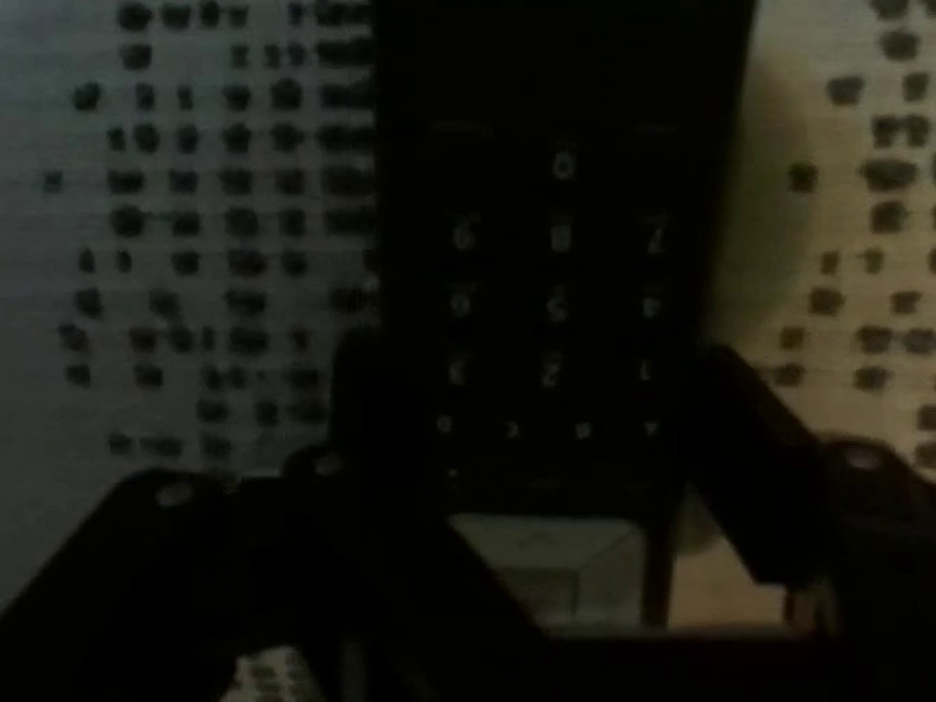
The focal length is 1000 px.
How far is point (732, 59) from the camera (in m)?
0.128
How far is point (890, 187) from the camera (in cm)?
14.8
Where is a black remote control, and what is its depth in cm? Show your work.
Location: (559, 79)
Opposite edges: (379, 241), (713, 245)
Apparent size = sqrt((713 - 379)^2 + (245 - 241)^2) = 334 px
Physical size: about 4.6 cm
Depth = focal length * physical size / apparent size = 1000 * 4.6 / 334 = 13.8 cm
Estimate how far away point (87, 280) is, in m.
0.169
